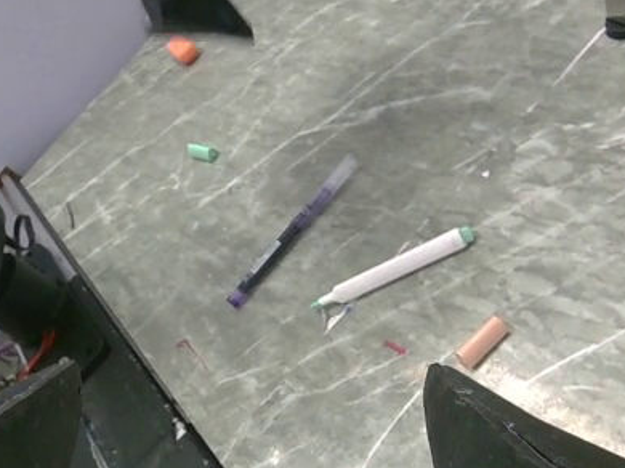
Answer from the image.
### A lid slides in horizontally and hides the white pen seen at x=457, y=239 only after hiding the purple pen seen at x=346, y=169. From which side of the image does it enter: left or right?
left

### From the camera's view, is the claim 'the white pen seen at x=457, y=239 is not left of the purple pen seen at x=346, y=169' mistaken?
no

